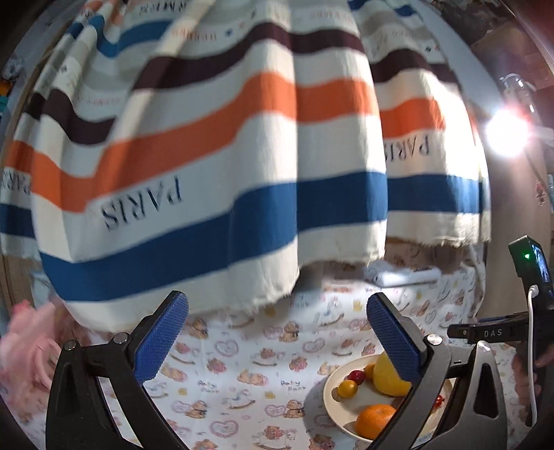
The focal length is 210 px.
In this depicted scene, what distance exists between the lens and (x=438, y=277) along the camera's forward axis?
0.302 meters

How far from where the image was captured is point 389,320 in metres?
0.078

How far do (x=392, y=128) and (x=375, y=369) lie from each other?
40.6 centimetres

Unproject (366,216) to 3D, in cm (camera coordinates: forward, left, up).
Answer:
(23.4, -10.7, 1.8)

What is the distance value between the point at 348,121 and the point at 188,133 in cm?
20.6

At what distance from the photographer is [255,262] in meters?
0.191

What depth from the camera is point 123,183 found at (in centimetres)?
22.0

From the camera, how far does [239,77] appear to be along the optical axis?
0.721 ft

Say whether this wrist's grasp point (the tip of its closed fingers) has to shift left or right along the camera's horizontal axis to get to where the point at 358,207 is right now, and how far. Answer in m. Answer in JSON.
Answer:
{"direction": "right", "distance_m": 0.098}

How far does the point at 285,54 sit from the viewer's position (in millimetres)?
223

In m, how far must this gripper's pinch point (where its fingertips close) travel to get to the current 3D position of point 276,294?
0.069

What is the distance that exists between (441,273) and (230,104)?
1.563ft

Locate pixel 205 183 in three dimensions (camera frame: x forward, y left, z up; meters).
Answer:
(0.236, 0.083, 0.055)

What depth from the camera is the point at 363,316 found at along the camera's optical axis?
0.293 meters

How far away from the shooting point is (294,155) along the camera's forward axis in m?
0.227

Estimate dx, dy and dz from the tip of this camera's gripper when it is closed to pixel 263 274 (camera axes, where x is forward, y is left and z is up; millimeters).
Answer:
(60, 11, -5)

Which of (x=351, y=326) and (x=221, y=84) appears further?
(x=351, y=326)

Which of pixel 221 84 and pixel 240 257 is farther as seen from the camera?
pixel 221 84

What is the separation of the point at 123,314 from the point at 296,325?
0.791 ft

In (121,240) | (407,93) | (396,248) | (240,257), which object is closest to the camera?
(240,257)

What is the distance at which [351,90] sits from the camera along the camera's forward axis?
0.228 m

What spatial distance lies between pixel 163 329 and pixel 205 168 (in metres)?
0.201

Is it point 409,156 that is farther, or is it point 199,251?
point 409,156

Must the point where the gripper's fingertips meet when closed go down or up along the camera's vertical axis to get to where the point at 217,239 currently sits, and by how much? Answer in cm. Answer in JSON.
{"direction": "up", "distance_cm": 2.6}

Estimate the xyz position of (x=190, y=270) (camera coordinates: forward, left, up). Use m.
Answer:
(0.229, 0.099, -0.046)

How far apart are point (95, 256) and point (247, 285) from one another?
221mm

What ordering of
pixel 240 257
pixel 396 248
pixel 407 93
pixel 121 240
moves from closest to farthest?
pixel 240 257 → pixel 121 240 → pixel 407 93 → pixel 396 248
